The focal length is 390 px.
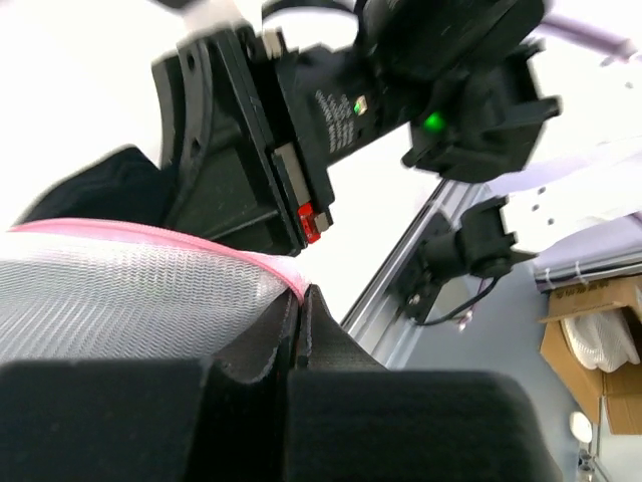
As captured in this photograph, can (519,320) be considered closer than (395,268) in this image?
No

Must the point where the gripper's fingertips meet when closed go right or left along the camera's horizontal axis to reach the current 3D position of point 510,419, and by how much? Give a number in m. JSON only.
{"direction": "right", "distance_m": 0.021}

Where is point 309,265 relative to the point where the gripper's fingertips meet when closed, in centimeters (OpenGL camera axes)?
(-0.5, -0.7, -29.0)

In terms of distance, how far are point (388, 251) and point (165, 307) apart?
1.452ft

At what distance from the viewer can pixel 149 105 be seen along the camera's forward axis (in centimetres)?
37.5

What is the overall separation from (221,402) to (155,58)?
43.8cm

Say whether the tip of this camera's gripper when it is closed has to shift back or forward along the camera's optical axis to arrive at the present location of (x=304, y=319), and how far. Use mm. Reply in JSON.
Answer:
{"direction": "back", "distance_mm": 44}

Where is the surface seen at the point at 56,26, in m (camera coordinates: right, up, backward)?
(-0.231, 0.191, -0.341)

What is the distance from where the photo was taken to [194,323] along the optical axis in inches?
4.41

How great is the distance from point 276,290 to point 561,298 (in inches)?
31.39

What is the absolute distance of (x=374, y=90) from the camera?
8.01 inches

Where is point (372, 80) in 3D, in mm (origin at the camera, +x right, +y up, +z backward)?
(27, 84, -202)

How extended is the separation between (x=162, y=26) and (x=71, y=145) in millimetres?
176

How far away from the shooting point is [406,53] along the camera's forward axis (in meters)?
0.180

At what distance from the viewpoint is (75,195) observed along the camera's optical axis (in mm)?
142

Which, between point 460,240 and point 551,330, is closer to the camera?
point 460,240

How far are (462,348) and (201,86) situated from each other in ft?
1.734

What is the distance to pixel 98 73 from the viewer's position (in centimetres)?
35.3

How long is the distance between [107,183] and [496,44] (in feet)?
0.608

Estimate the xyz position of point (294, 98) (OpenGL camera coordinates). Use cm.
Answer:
(-1.1, 6.1, -16.5)

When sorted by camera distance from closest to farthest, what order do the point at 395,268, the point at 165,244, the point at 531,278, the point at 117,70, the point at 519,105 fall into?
the point at 165,244 < the point at 519,105 < the point at 117,70 < the point at 395,268 < the point at 531,278

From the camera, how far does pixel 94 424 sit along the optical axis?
0.100 ft

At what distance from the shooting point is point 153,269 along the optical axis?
11.6 centimetres

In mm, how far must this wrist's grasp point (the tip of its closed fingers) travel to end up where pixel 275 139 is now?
71

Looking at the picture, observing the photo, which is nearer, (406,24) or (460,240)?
(406,24)

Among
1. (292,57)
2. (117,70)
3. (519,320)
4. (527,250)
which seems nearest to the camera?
(292,57)

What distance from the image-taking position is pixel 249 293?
0.121 meters
